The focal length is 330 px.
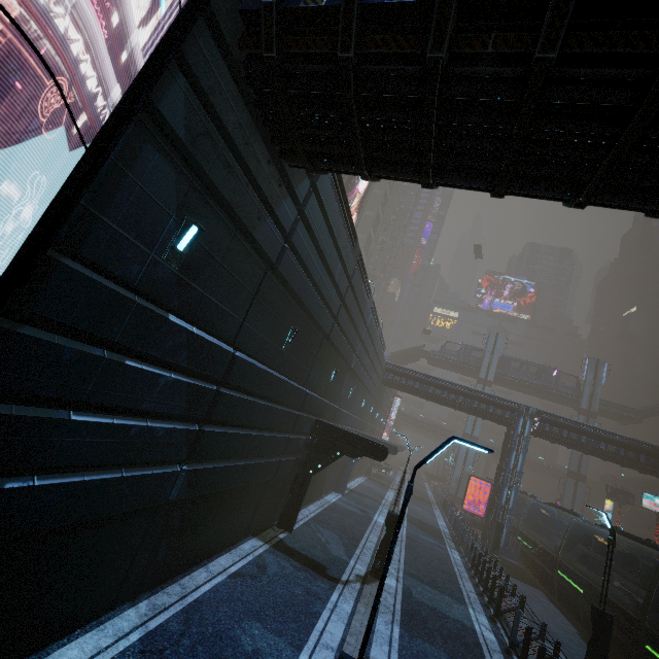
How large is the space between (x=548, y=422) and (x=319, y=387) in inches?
929

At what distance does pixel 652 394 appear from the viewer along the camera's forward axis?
246ft

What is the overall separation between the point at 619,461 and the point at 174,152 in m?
36.5

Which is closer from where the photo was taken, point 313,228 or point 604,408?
point 313,228

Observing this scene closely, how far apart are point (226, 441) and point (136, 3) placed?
840 cm

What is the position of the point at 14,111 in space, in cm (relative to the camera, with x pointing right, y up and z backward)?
(-330, 228, -346)

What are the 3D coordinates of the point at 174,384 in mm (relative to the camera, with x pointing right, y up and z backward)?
(-3013, -1071, -6406)

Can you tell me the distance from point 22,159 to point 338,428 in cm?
1391

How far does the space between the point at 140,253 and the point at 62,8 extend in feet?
9.24

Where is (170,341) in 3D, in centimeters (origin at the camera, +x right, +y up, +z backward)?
(-290, -22, -601)

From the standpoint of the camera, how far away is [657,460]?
84.4ft

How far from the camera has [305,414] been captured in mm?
14281

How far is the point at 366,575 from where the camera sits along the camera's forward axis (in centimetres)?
1330

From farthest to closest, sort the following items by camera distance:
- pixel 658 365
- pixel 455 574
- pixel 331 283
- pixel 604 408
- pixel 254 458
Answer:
pixel 658 365 → pixel 604 408 → pixel 455 574 → pixel 331 283 → pixel 254 458

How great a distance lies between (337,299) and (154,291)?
8.84m

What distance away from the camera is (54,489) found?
475 cm

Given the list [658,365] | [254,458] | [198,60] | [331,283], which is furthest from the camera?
[658,365]

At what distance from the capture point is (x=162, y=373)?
6.05m

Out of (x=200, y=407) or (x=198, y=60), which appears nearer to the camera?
(x=198, y=60)

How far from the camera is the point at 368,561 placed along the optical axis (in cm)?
1475

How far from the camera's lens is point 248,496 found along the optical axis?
11578 millimetres

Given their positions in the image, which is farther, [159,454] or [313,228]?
[313,228]

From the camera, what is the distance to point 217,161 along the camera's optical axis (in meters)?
5.88
